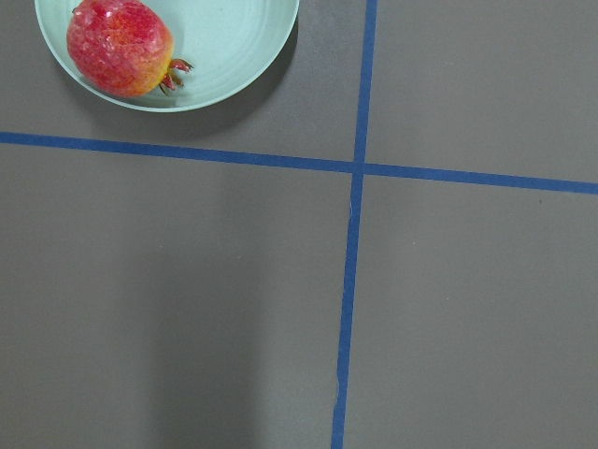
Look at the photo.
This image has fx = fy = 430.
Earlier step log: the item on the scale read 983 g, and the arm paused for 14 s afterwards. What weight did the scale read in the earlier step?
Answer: The scale read 983 g.
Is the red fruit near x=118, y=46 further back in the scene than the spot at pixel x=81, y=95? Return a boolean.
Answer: false
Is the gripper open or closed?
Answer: Can't tell; no gripper is visible
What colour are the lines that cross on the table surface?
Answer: The lines are blue.
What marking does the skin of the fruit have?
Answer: Pale yellowish speckles and patches
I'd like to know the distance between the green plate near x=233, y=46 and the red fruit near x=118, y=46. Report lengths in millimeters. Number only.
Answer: 107
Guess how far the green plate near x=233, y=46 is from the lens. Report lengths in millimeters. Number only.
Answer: 387
